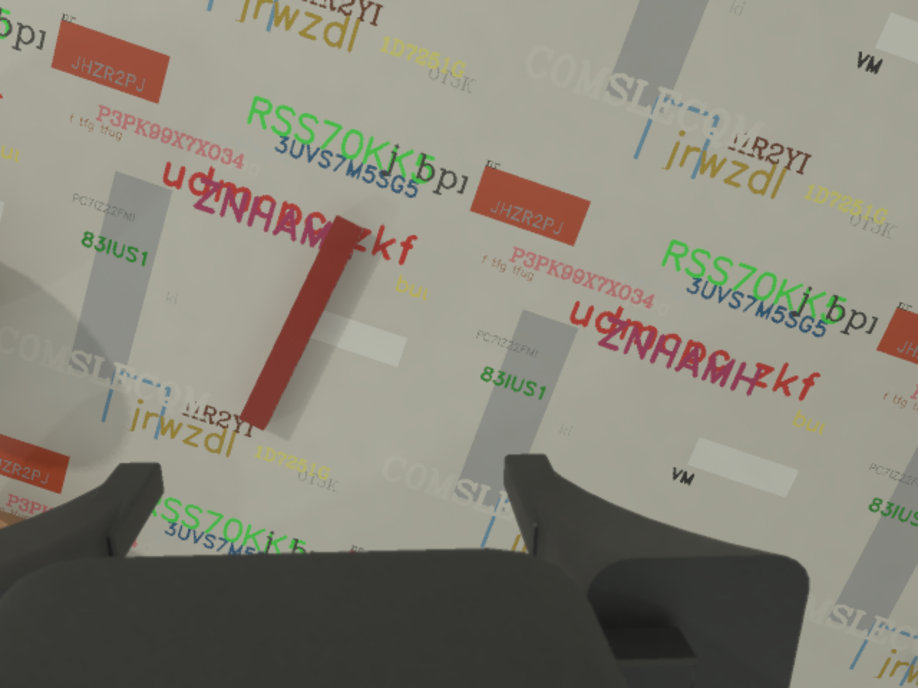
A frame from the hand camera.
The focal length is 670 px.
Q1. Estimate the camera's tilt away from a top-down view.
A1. roughly 11 deg

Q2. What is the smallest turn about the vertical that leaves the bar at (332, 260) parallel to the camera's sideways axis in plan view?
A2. roughly 62 deg

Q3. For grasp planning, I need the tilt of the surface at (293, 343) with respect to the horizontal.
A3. roughly 0 deg

